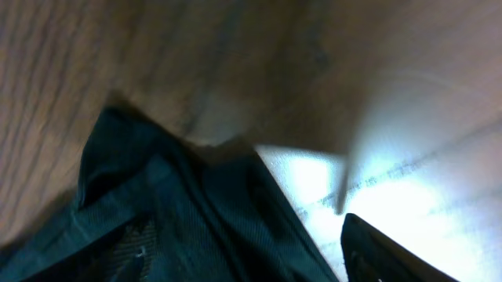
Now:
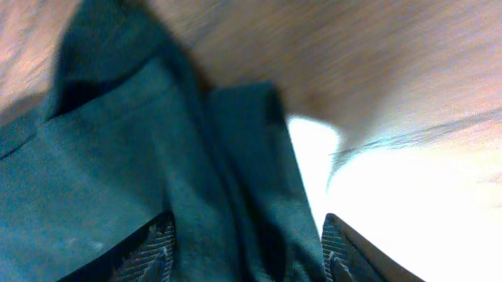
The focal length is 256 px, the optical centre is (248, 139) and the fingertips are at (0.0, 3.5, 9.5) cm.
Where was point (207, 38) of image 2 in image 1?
[192, 130]
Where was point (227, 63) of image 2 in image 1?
[212, 146]
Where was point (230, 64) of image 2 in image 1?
[215, 146]
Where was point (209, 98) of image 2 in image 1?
[203, 176]
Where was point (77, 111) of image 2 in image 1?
[99, 201]
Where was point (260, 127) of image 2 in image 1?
[245, 192]
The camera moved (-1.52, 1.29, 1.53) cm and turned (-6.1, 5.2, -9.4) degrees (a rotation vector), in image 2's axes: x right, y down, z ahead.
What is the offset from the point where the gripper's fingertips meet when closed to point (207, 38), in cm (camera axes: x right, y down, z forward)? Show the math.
Match in image 1: (192, 130)
Lens distortion: small
With the camera's turn undone = (192, 130) rotated by (6.1, -5.2, 9.4) degrees = (171, 91)
Disparity in y = 91 - 38 = 53 px
Pixels from centre = 91 - 139 = -48 px
Depth = (focal length · move down - pixels from centre · move ahead) / disparity = (256 · 1.29 - (-48) · 1.53) / 53 = (330.24 - (-73.44)) / 53 = 403.68 / 53 = 7.6 cm
Right of the camera = (x - centre x) · depth / focal length = (207 - 248) · 7.6 / 256 = -1.2 cm
Down from the camera = (y - centre y) · depth / focal length = (38 - 139) · 7.6 / 256 = -3.0 cm
Offset = (right, down, depth) - fingertips = (-1.2, -3.0, 7.6) - (0.0, 3.5, 9.5) = (-1.2, -6.5, -1.9) cm
Between the fingers? no
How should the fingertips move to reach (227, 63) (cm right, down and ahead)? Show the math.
Match in image 1: (212, 146)
Lens distortion: small
With the camera's turn undone = (212, 146) rotated by (6.1, -5.2, 9.4) degrees = (189, 111)
Disparity in y = 111 - 63 = 48 px
Pixels from centre = 111 - 139 = -28 px
Depth = (focal length · move down - pixels from centre · move ahead) / disparity = (256 · 1.29 - (-28) · 1.53) / 48 = (330.24 - (-42.84)) / 48 = 373.08 / 48 = 7.8 cm
Right of the camera = (x - centre x) · depth / focal length = (227 - 248) · 7.8 / 256 = -0.6 cm
Down from the camera = (y - centre y) · depth / focal length = (63 - 139) · 7.8 / 256 = -2.3 cm
Offset = (right, down, depth) - fingertips = (-0.6, -2.3, 7.8) - (0.0, 3.5, 9.5) = (-0.6, -5.8, -1.7) cm
Between the fingers? no
